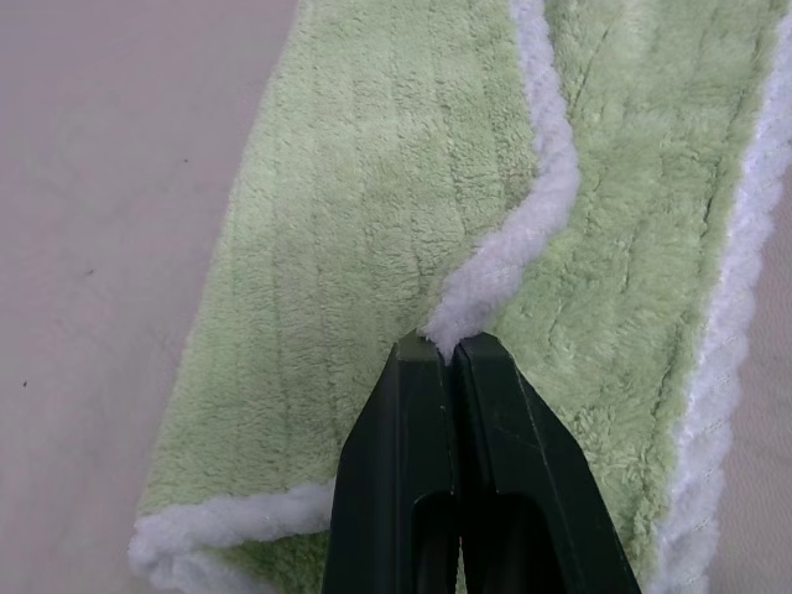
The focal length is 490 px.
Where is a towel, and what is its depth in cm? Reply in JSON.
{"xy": [548, 176], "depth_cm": 10.8}
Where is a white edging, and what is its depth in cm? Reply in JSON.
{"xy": [702, 433], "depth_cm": 9.0}
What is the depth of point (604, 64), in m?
0.122
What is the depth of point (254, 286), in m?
0.114
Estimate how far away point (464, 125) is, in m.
0.121
